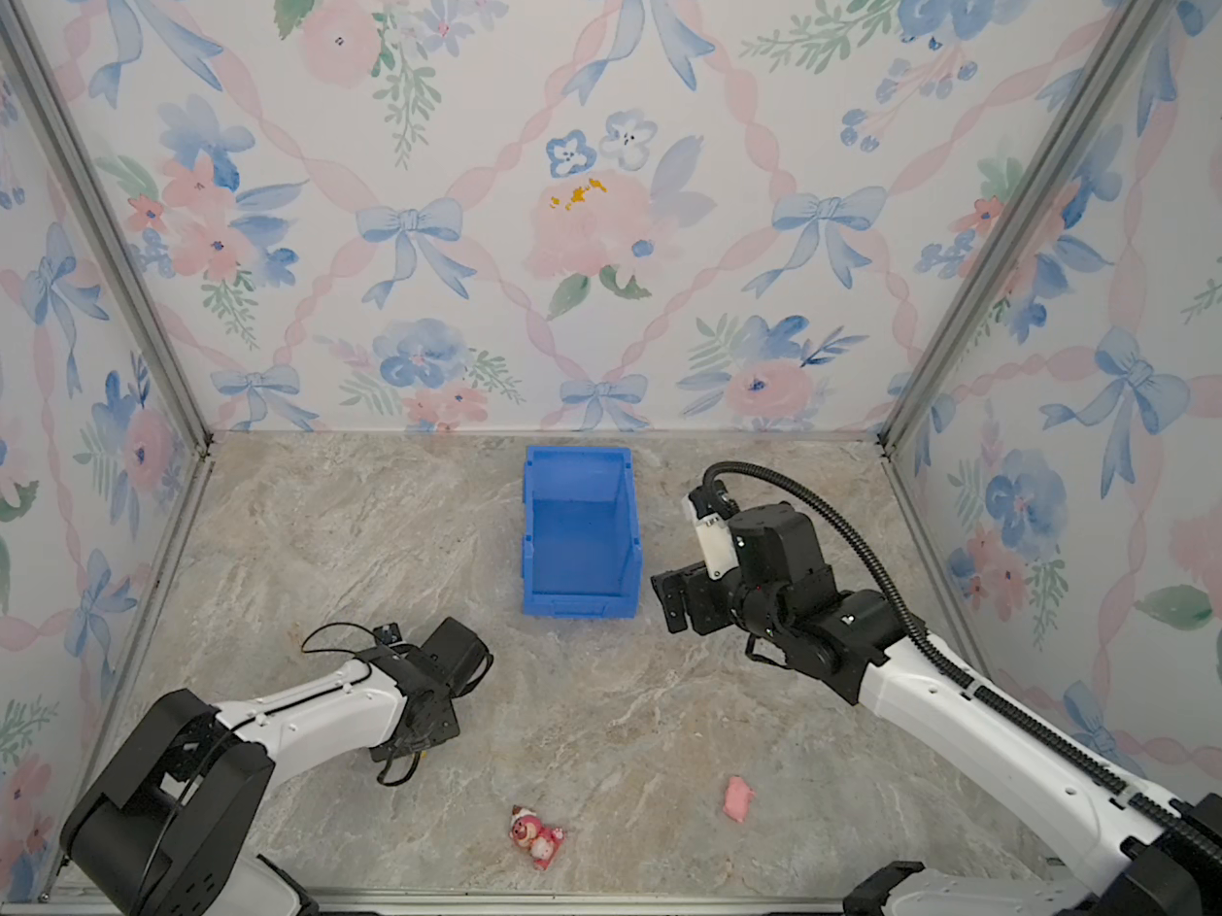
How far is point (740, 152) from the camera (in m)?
0.898
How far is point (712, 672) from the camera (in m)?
0.963
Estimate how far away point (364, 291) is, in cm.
105.5
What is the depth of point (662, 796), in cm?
86.0
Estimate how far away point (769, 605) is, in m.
0.637
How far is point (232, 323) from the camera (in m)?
1.095
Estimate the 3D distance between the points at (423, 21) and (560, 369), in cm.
51.6
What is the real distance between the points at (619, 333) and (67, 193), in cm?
75.6
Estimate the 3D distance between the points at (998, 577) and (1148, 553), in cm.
24.6
